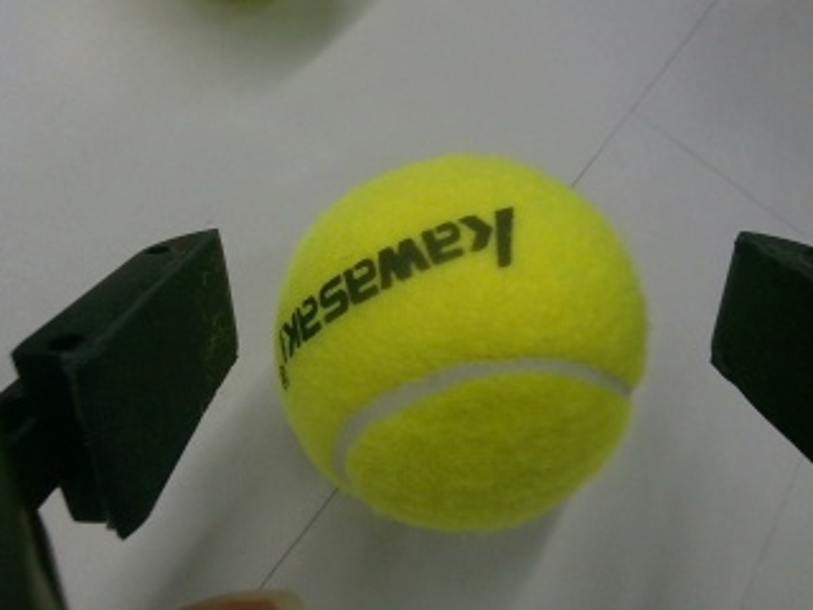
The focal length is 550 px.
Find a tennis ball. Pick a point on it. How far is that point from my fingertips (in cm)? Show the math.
Where the fingertips would meet: at (463, 281), depth: about 10.8 cm
Tennis ball: at (461, 324), depth: about 7.3 cm
Ahead = object depth - fingertip depth = 7.3 - 10.8 = -3.5 cm
Right of the fingertips: about -0.2 cm
Down from the fingertips: about 0.7 cm
Distance = sqrt(ahead^2 + right^2 + down^2) = sqrt((-3.5)^2 + (-0.2)^2 + 0.7^2) = 3.6 cm
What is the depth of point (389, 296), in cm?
7.6
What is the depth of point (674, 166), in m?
0.174
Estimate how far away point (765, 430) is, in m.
0.147
